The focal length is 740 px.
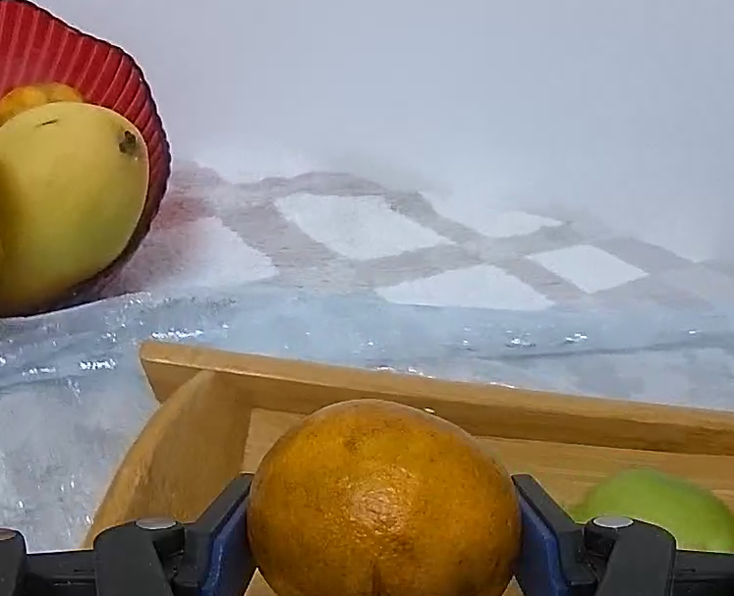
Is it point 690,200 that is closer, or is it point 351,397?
point 351,397

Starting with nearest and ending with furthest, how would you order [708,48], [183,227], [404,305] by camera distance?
1. [404,305]
2. [183,227]
3. [708,48]

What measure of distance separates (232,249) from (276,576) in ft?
0.977

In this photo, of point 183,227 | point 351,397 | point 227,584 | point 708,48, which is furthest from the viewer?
point 708,48

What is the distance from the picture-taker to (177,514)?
0.202 m

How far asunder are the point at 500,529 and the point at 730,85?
526 millimetres

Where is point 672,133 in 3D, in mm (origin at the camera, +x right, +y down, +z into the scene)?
(243, -133, 541)

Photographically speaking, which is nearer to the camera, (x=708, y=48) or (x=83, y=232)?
(x=83, y=232)

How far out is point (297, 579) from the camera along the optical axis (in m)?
0.114

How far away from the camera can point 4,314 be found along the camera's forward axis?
28.0 centimetres

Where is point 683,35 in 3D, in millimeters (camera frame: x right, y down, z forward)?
(240, -202, 498)

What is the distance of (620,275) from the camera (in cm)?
47.8

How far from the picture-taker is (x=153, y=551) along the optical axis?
0.093 m

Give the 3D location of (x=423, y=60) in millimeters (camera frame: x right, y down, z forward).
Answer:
(40, -172, 510)

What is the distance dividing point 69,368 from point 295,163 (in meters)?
0.309

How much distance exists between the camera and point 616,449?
0.938ft

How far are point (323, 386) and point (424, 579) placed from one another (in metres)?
0.161

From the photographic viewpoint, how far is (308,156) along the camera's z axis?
0.545 metres

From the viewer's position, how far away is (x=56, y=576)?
91mm

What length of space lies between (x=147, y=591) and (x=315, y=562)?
37mm

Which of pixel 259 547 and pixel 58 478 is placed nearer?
pixel 259 547

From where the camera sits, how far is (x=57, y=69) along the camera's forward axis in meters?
0.374

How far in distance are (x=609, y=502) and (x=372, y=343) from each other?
15.3cm
